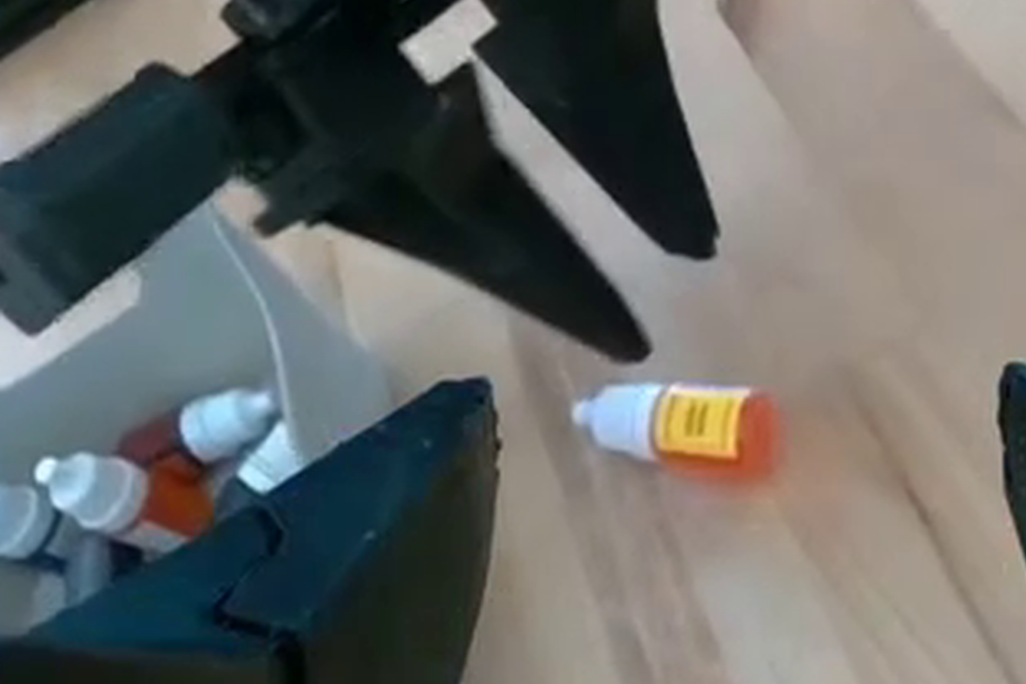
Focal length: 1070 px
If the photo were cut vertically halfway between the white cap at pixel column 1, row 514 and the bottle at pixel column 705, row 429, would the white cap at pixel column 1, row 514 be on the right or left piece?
left
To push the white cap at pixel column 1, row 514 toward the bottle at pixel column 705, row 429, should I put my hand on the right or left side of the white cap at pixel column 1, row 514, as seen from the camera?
left
